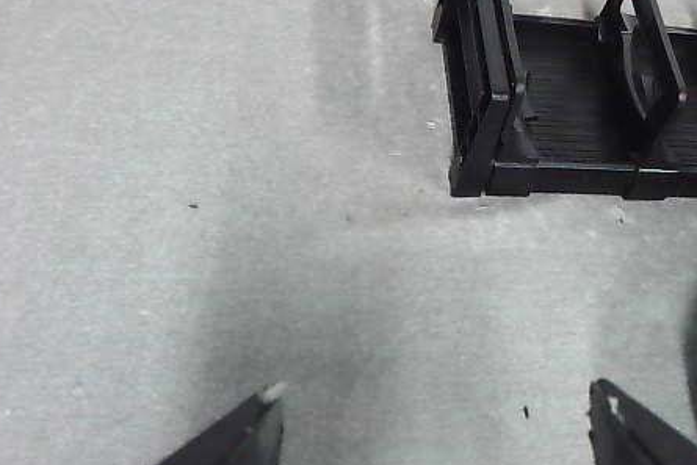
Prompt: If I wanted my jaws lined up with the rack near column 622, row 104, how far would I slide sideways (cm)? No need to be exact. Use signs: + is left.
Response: -10

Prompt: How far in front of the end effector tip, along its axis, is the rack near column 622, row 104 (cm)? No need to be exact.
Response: 30

